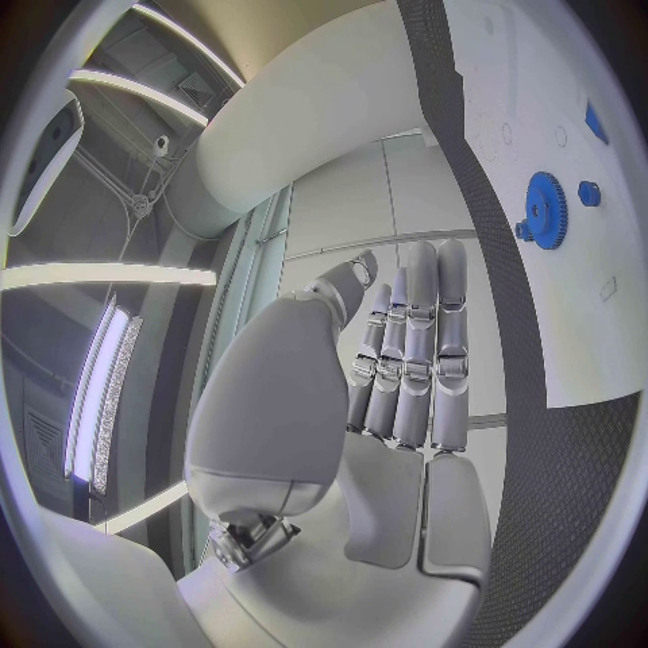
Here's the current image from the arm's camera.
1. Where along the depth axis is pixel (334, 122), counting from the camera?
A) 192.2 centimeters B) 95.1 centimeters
B
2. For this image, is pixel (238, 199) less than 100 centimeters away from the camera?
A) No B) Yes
A
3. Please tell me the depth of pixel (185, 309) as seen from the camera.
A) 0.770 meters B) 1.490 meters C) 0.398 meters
B
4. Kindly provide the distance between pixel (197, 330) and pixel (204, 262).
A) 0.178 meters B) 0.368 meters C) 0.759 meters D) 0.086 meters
C
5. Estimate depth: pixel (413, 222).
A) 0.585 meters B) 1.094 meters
B
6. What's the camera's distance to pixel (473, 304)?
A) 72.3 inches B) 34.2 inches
B
